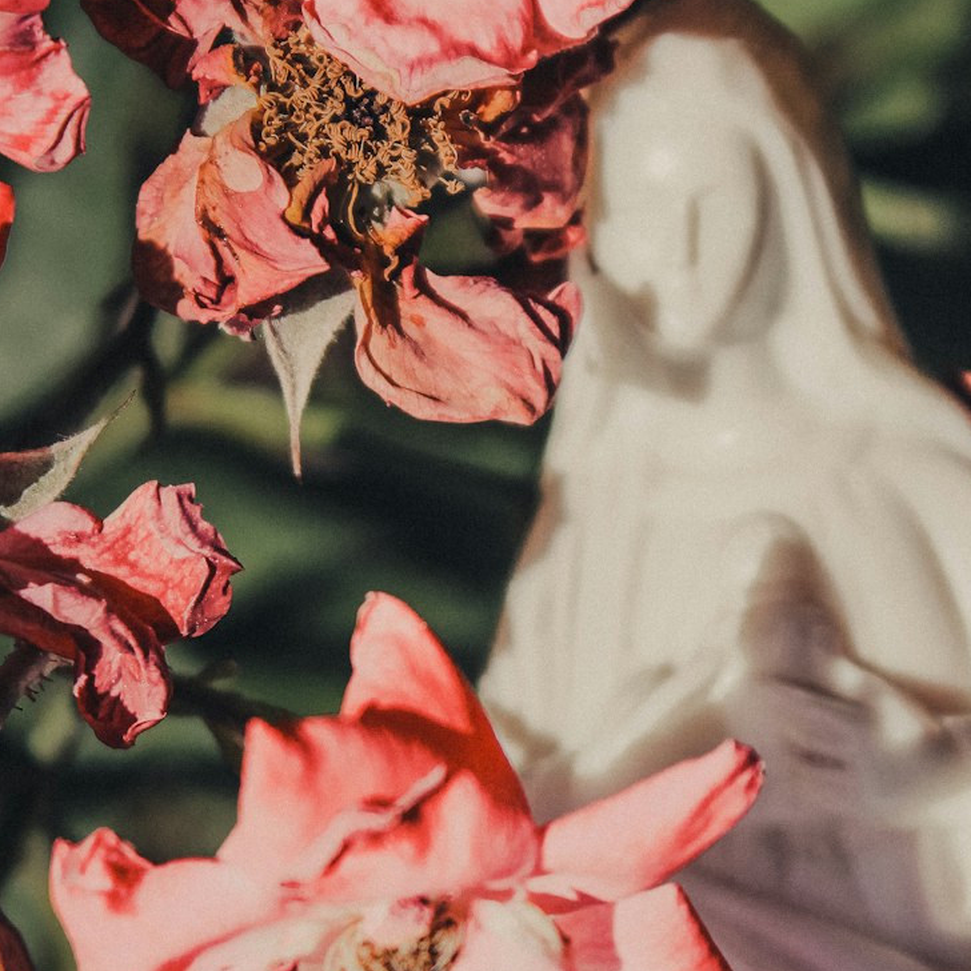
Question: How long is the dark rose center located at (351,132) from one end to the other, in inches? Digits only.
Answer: 1.0

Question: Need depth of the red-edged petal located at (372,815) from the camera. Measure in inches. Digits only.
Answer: 9.5

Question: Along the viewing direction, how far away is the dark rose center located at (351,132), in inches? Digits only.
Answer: 10.8

